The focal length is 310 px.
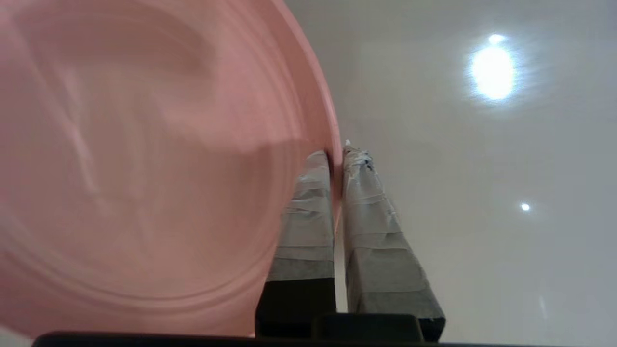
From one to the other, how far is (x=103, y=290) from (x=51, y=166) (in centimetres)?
7.7

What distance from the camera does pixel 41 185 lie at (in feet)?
0.566

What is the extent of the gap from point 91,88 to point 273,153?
0.353 feet

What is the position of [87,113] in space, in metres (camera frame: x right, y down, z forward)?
(-0.126, -0.034, 0.172)

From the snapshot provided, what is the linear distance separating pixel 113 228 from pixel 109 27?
0.370ft

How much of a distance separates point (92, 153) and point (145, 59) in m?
0.063

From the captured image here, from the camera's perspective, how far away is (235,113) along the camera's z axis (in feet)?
0.562

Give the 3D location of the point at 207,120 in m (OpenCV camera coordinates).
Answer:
(-0.059, -0.031, 0.176)

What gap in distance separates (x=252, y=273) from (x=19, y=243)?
12.9cm

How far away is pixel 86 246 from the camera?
182 millimetres

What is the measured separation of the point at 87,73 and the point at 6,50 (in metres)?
0.035

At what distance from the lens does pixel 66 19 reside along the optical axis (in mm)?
156

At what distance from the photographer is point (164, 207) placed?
7.35 inches

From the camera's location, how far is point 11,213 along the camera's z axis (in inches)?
6.65

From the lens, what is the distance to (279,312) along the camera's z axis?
0.068 meters

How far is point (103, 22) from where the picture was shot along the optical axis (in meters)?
0.159

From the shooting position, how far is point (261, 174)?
0.177 metres

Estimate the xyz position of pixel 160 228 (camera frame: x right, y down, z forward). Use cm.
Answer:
(-9.2, 3.2, 18.8)
